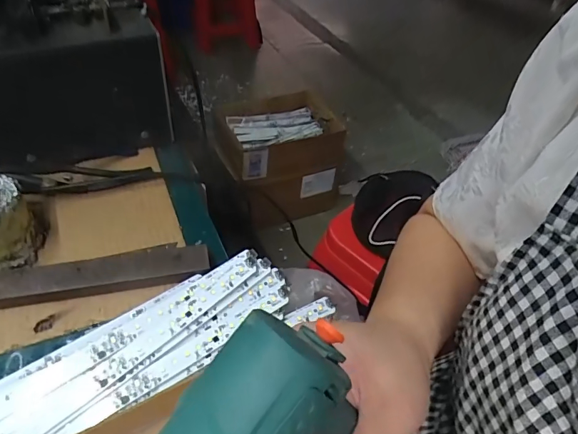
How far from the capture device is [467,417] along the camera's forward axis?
0.861 feet

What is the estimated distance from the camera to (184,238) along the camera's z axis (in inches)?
16.28

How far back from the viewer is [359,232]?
79.2 cm

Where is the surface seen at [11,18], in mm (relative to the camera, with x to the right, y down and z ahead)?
(-240, -171, 366)

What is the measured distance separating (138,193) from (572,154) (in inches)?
15.13

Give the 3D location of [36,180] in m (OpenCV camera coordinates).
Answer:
(-0.253, -0.037, 0.424)

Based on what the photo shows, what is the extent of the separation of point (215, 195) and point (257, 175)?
13.0 cm

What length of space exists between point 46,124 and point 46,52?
0.247 ft

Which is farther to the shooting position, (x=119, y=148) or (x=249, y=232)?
(x=249, y=232)

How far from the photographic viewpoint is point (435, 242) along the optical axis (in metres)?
0.37

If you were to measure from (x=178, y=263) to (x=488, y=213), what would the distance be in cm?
25.6

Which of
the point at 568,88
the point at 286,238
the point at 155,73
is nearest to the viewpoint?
the point at 568,88

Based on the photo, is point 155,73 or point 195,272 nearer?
point 195,272

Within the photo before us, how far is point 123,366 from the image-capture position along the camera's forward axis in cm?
31.4

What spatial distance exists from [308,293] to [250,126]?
2.434 feet

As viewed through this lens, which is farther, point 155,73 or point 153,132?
point 153,132

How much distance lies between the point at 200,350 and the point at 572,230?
25.9cm

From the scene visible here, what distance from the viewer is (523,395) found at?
0.21 metres

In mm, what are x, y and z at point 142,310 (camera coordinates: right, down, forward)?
(-121, 77, 350)

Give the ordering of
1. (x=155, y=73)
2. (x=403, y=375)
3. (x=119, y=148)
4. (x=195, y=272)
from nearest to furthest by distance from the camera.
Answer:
(x=403, y=375) < (x=195, y=272) < (x=155, y=73) < (x=119, y=148)

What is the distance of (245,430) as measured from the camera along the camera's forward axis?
0.13m

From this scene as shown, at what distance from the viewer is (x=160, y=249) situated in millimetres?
396

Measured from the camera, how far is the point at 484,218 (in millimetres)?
315
